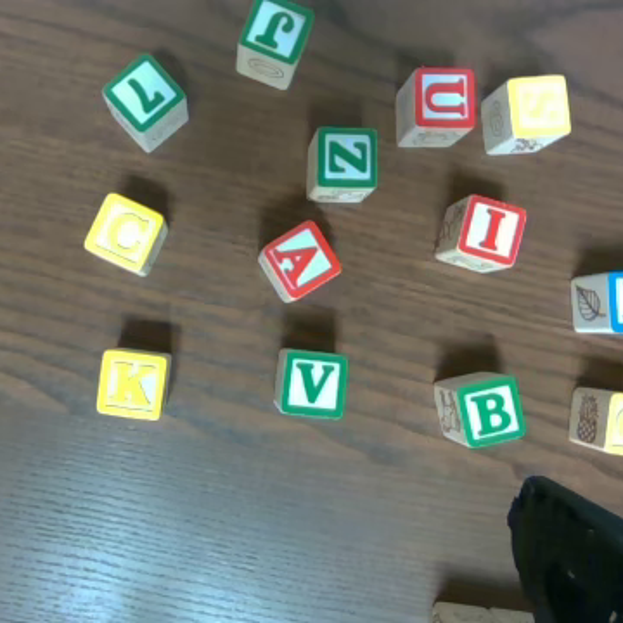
The wooden block near (x=288, y=37) sits 24.6 centimetres from the gripper's fingertips.
Distance from the claw tips to the red-faced cube near (x=298, y=262) is estimated at 18.5 centimetres.
